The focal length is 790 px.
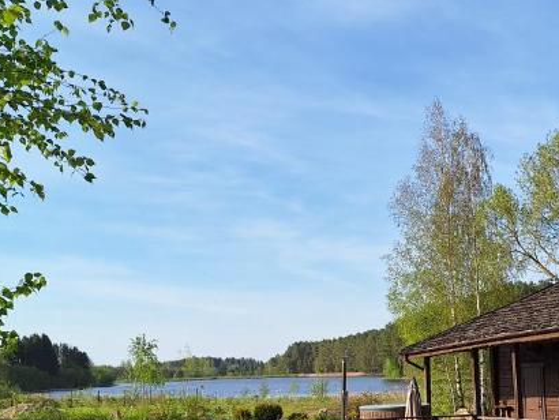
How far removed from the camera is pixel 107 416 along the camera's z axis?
30299mm

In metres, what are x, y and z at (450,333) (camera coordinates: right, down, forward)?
(5.18, 3.72, 23.22)

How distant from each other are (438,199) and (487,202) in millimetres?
1965

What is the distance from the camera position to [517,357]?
20129mm

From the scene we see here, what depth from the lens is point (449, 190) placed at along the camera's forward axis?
29.2 metres

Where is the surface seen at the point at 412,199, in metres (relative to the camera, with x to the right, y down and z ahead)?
(5.16, -0.38, 30.27)

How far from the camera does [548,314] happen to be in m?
18.9

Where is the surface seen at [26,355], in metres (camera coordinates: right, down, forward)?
(-24.77, 14.79, 82.97)

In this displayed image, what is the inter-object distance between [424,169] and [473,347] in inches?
442

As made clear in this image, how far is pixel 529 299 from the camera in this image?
23153mm

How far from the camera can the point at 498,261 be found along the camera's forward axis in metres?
29.6

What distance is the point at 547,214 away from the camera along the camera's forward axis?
2981 centimetres

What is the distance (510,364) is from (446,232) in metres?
7.31

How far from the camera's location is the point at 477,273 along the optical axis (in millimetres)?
29295

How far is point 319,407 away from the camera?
38822mm
